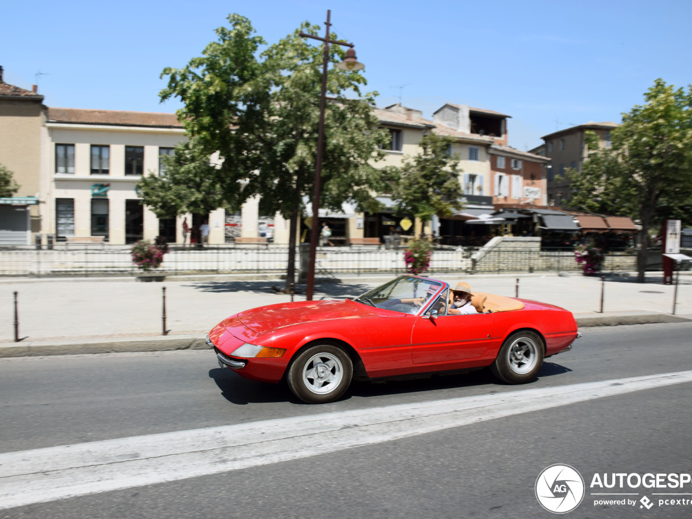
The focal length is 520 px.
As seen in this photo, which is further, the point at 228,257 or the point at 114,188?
the point at 114,188

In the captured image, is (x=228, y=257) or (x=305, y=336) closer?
(x=305, y=336)

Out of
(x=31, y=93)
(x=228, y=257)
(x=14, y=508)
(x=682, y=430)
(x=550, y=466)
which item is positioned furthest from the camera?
(x=31, y=93)

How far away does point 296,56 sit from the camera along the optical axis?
47.1 ft

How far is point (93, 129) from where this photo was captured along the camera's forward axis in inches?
1447

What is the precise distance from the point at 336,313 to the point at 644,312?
9.69 metres

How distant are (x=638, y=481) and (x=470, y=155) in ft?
140

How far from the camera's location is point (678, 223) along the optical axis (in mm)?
19746

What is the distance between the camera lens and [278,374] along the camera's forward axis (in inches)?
205

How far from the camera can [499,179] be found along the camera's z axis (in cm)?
4711

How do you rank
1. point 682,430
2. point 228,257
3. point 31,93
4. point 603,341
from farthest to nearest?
point 31,93
point 228,257
point 603,341
point 682,430

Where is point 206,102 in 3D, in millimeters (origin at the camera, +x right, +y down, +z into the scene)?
(-3537, -3981, 13133)

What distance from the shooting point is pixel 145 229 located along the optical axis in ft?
124

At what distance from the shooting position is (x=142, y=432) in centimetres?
458

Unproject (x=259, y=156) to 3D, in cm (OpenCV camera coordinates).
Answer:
(-242, -289, 1449)

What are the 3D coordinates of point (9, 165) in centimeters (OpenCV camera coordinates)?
(-2310, -643, 3525)

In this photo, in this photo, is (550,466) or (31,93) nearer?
(550,466)

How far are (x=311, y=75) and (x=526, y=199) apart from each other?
39.1 metres

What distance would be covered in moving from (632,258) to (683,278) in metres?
2.78

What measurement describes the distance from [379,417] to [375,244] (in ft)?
110

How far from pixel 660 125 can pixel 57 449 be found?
2179 cm

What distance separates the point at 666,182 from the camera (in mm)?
20576

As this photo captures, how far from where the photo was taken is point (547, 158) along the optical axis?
176ft
